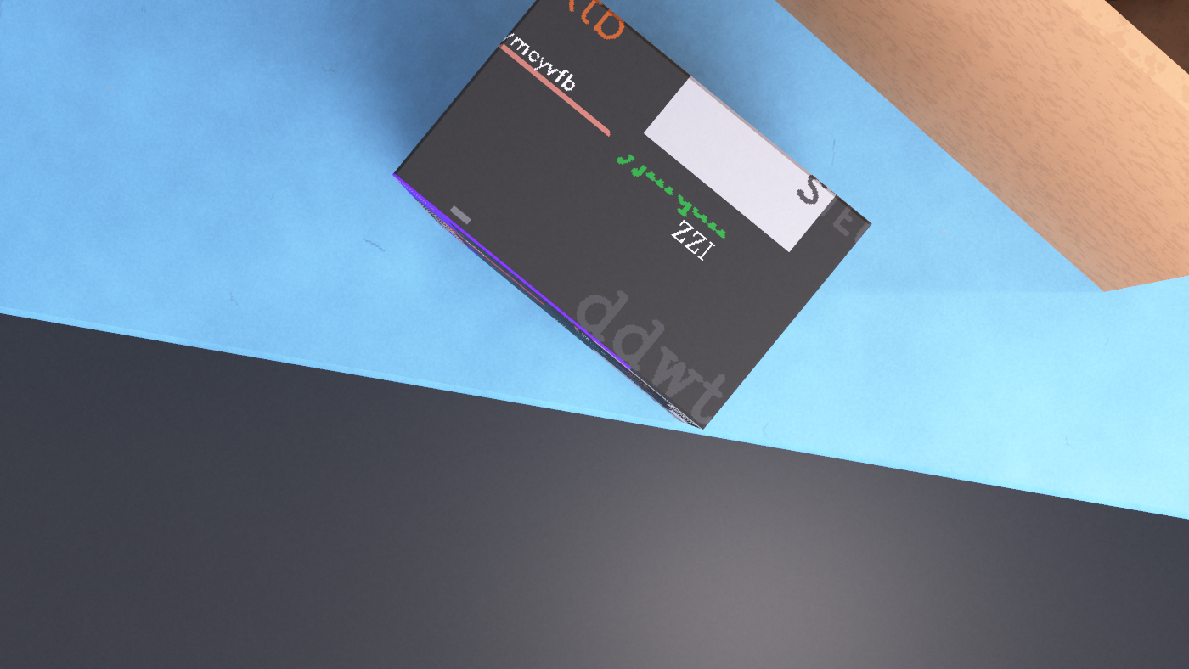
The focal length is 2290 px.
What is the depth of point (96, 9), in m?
0.694
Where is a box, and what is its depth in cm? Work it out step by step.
Position in the image: (630, 204)
Opposite edges: (474, 75), (784, 329)
Size in the image = √((784 - 474)² + (329 - 75)²) = 401 px
Physical size ≈ 9.3 cm
Depth = focal length · physical size / size in the image = 2290 · 9.3 / 401 = 53.1 cm
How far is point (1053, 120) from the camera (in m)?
0.562
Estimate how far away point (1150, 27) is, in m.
0.691
